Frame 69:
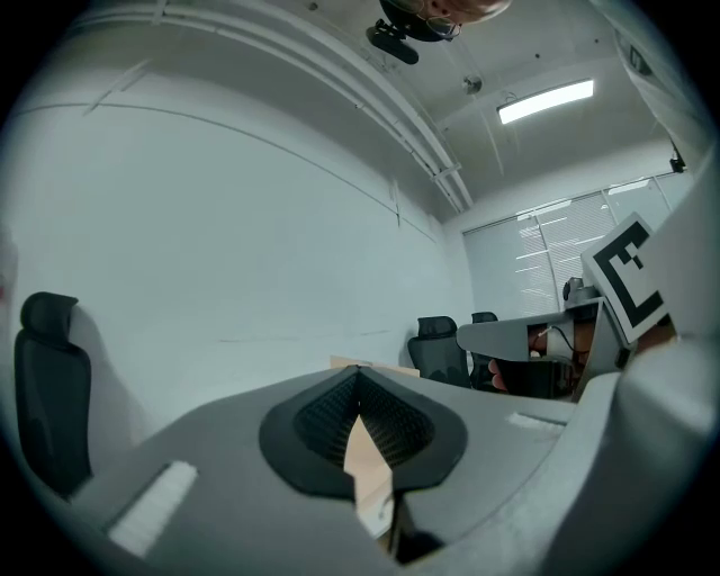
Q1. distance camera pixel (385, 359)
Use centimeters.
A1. 111

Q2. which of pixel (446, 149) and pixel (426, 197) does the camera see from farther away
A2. pixel (426, 197)

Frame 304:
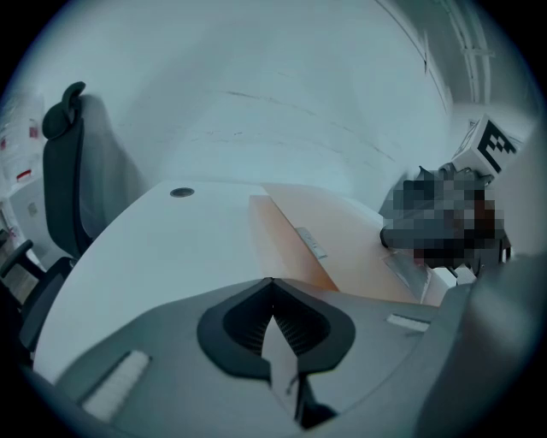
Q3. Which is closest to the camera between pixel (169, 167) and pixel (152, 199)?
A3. pixel (152, 199)

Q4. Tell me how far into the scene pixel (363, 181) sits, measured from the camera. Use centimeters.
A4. 64

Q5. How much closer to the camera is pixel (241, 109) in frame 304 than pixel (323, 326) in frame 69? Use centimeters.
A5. 50

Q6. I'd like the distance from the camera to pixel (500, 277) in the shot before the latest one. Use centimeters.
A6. 195

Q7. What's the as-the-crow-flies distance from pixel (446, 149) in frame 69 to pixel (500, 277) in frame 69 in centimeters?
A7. 191

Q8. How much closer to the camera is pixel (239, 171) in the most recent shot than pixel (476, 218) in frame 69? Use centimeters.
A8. 176

